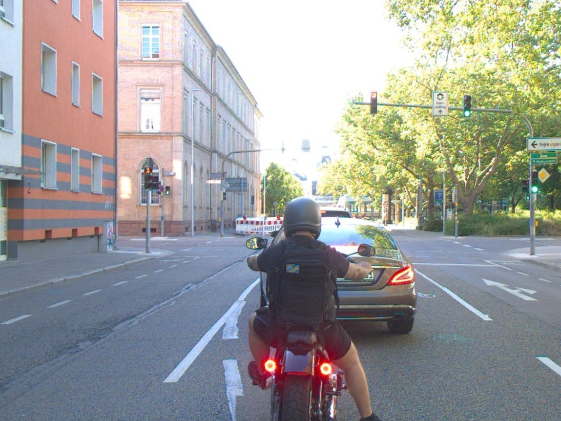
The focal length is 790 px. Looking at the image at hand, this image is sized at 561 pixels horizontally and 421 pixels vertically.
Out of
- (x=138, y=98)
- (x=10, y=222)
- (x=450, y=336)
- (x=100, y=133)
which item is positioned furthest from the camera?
(x=138, y=98)

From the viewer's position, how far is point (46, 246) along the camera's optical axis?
24.7m

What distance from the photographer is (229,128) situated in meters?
70.3

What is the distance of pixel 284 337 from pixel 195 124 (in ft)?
164

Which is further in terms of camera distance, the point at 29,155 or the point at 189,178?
the point at 189,178

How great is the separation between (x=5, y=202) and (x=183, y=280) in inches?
261

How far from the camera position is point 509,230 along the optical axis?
5158 centimetres

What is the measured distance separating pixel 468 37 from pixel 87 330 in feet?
53.1

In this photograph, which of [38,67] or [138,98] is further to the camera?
[138,98]

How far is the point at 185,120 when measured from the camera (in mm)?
51185

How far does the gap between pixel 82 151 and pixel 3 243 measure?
20.2ft

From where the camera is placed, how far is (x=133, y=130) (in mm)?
49019

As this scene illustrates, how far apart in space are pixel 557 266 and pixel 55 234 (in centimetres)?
1539

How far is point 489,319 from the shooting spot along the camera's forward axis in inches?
449

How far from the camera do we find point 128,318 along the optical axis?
12.1m

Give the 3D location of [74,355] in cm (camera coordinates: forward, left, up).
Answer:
(889, 225, -152)

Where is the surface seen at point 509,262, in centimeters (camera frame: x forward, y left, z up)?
(2588, -767, -164)

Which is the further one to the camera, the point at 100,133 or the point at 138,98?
the point at 138,98

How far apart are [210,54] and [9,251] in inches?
1555

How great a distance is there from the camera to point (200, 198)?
5703 cm

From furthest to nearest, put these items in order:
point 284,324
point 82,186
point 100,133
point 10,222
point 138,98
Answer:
point 138,98 → point 100,133 → point 82,186 → point 10,222 → point 284,324

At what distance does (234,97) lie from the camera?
73430mm

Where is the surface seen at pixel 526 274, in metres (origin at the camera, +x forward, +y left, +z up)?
(20.77, -6.62, -1.64)
